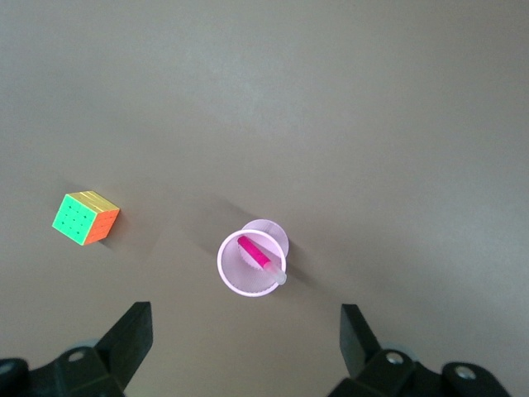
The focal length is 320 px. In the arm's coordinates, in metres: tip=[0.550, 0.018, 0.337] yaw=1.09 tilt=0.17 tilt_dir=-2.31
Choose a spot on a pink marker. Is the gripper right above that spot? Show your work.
Pink marker: at (269, 266)
Spot straight below the gripper: (296, 232)
Gap right in the picture ≈ -0.028 m
Gap up in the picture ≈ -0.033 m
Picture right, in the arm's axes = (cos(yaw), sin(yaw)) = (cos(1.09), sin(1.09)) = (0.462, 0.887)
Picture up, in the arm's axes = (-sin(yaw), cos(yaw)) = (-0.887, 0.462)
Move = gap right × picture right + gap up × picture up = -0.028 × (0.462, 0.887) + (-0.033) × (-0.887, 0.462) = (0.016, -0.040) m
Target = tip + move = (0.550, 0.018) + (0.016, -0.040) = (0.566, -0.022) m
Length of the move = √(0.016² + (-0.040)²) = 0.043 m
Lined up (within 0.02 m)? 0.043 ≥ 0.02, so no
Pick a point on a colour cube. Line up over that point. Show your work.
Colour cube: at (85, 218)
Spot straight below the gripper: (296, 232)
Gap right in the picture ≈ -0.312 m
Gap up in the picture ≈ 0.028 m
Picture right, in the arm's axes = (cos(yaw), sin(yaw)) = (cos(1.09), sin(1.09)) = (0.462, 0.887)
Picture up, in the arm's axes = (-sin(yaw), cos(yaw)) = (-0.887, 0.462)
Move = gap right × picture right + gap up × picture up = -0.312 × (0.462, 0.887) + 0.028 × (-0.887, 0.462) = (-0.169, -0.264) m
Target = tip + move = (0.550, 0.018) + (-0.169, -0.264) = (0.381, -0.246) m
Length of the move = √((-0.169)² + (-0.264)²) = 0.313 m
Already lined up (within 0.02 m)? 0.313 ≥ 0.02, so no
